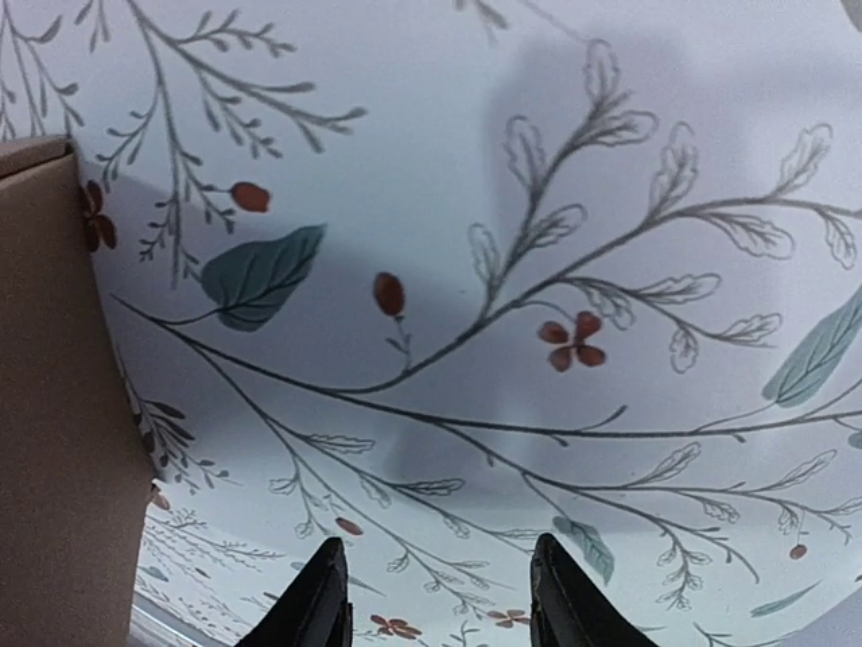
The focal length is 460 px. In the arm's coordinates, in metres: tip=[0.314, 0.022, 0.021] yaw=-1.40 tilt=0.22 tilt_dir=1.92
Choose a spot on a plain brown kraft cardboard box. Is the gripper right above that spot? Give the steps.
Plain brown kraft cardboard box: pixel (76, 468)
Spot straight below the gripper: (449, 516)
Gap right in the image: about -0.089 m
Gap up in the image: about 0.018 m
Image right, in the arm's axes = (cos(yaw), sin(yaw)) = (cos(-1.40), sin(-1.40)) = (0.170, -0.985)
Image up, in the arm's axes = (-sin(yaw), cos(yaw)) = (0.985, 0.170)
Move = gap right * image right + gap up * image up = -0.089 * (0.170, -0.985) + 0.018 * (0.985, 0.170) = (0.003, 0.091) m
New position = tip + move = (0.314, 0.022) + (0.003, 0.091) = (0.317, 0.113) m
Distance to move = sqrt(0.003^2 + 0.091^2) = 0.091 m
Lined up (within 0.02 m)? 0.091 >= 0.02, so no
